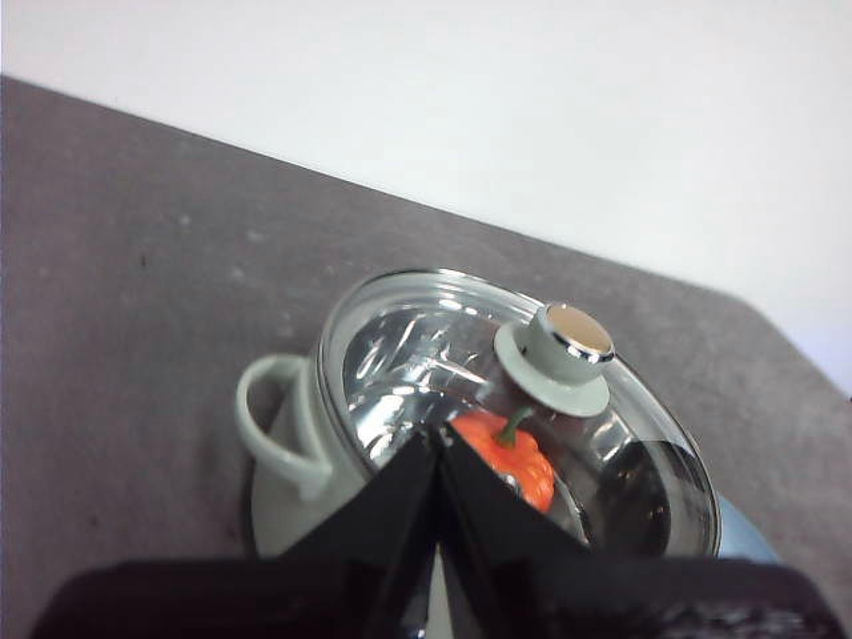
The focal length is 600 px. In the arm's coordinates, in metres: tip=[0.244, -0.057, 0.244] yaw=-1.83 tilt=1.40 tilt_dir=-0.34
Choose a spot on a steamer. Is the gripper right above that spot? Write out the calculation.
Steamer: at (288, 445)
Spot straight below the gripper: below the picture
Gap right in the picture: about -0.018 m
Gap up in the picture: about 0.116 m
Picture right, in the arm's axes = (cos(yaw), sin(yaw)) = (cos(-1.83), sin(-1.83)) = (-0.256, -0.967)
Picture up, in the arm's axes = (-sin(yaw), cos(yaw)) = (0.967, -0.256)
Move = gap right * picture right + gap up * picture up = -0.018 * (-0.256, -0.967) + 0.116 * (0.967, -0.256) = (0.117, -0.012) m
New position = tip + move = (0.244, -0.057) + (0.117, -0.012) = (0.361, -0.069) m
Distance to move = sqrt(0.117^2 + (-0.012)^2) = 0.118 m
Lined up (within 0.02 m)? 0.118 >= 0.02, so no
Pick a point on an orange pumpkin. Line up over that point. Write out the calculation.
Orange pumpkin: at (513, 457)
Spot straight below the gripper: below the picture
Gap right in the picture: about 0.109 m
Gap up in the picture: about 0.160 m
Picture right, in the arm's axes = (cos(yaw), sin(yaw)) = (cos(-1.83), sin(-1.83)) = (-0.256, -0.967)
Picture up, in the arm's axes = (-sin(yaw), cos(yaw)) = (0.967, -0.256)
Move = gap right * picture right + gap up * picture up = 0.109 * (-0.256, -0.967) + 0.160 * (0.967, -0.256) = (0.127, -0.146) m
New position = tip + move = (0.244, -0.057) + (0.127, -0.146) = (0.371, -0.203) m
Distance to move = sqrt(0.127^2 + (-0.146)^2) = 0.194 m
Lined up already (within 0.02 m)? 0.194 >= 0.02, so no
